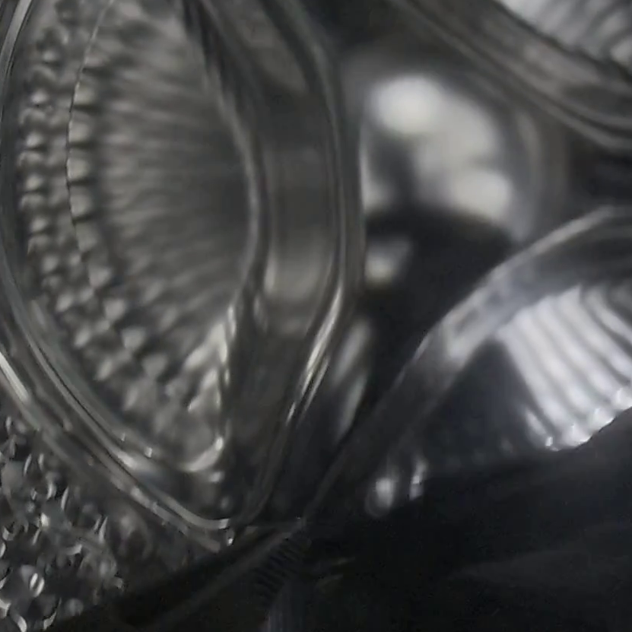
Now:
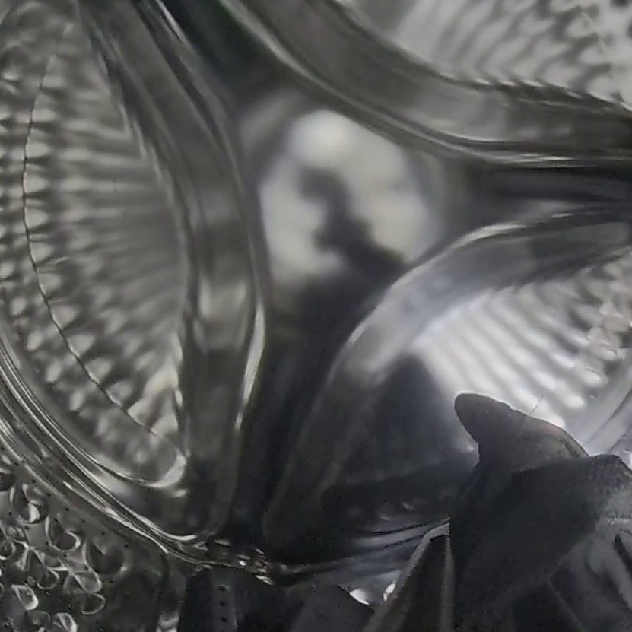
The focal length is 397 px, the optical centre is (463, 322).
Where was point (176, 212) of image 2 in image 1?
[251, 172]
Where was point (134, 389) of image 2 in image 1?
[170, 362]
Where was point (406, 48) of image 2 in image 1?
[518, 13]
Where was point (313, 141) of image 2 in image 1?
[415, 101]
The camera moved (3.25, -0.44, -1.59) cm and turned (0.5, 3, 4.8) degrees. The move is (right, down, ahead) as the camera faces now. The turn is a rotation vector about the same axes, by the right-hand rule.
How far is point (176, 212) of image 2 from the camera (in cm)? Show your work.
In image 1: (251, 172)
Lens distortion: too large to triangulate
Depth by eye ~ 15.8 cm
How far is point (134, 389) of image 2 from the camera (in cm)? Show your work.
In image 1: (170, 362)
Lens distortion: too large to triangulate
Depth by eye ~ 17.5 cm
